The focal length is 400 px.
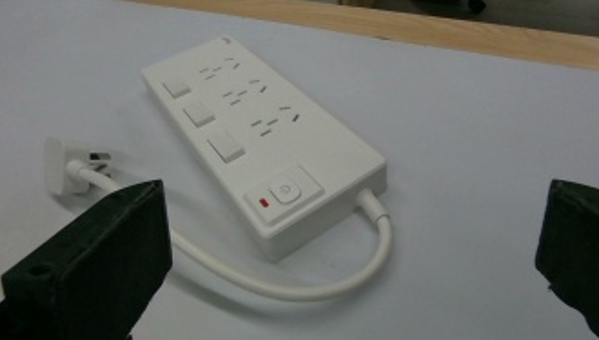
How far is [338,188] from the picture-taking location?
21.9cm

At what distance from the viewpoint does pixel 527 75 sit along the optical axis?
30.4 centimetres

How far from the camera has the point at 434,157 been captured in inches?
10.15

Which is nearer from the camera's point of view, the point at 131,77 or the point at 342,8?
the point at 131,77

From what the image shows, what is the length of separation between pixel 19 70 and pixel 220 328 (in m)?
0.373

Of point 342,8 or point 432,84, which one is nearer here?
point 432,84

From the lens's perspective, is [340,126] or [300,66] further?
[300,66]

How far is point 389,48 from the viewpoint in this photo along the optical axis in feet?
1.161

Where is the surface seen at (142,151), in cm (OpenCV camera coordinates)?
(-11.7, -1.4, 29.9)

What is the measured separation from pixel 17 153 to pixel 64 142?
9.8 cm

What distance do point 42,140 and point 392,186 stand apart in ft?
0.912

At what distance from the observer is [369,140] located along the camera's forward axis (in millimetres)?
276

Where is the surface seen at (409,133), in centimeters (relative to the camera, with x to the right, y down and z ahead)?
(7.8, -2.6, 27.6)

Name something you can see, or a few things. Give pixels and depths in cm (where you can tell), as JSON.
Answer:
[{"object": "power strip", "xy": [262, 142], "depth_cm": 25.2}, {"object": "plug", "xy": [64, 168], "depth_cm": 25.0}, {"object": "white cable", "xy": [296, 293]}]

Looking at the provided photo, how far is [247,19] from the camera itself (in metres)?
0.427

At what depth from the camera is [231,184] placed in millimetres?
231

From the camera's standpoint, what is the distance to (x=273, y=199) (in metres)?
0.218

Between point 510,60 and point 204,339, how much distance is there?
0.308 m
